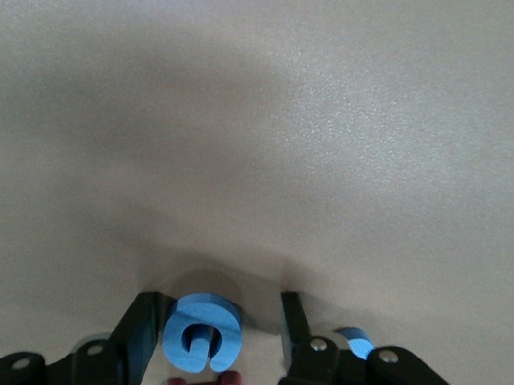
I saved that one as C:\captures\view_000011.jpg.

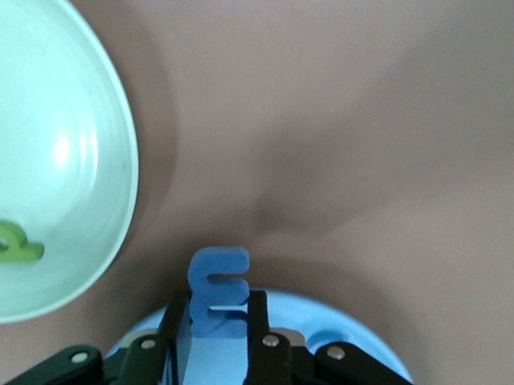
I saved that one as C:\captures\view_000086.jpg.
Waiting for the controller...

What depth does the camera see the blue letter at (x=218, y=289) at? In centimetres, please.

14.8cm

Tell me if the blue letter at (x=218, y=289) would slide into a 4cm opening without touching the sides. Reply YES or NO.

YES

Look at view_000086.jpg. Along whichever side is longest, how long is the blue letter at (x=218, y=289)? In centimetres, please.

3.8cm

